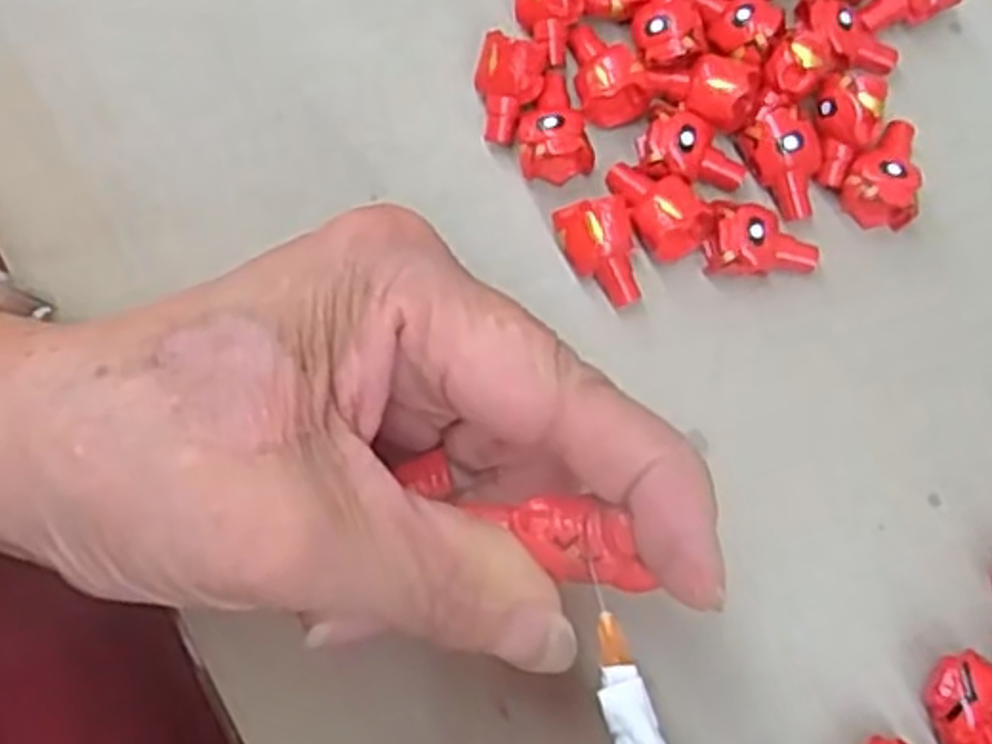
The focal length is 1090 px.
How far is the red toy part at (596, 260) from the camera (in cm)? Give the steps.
Opposite edges: (584, 198), (622, 310)
Real size ≈ 2.7 cm
Size in pixels = √((622 - 584)² + (310 - 198)²) = 118 px
Distance = focal length · real size / size in pixels = 1090 · 2.7 / 118 = 24.9 cm
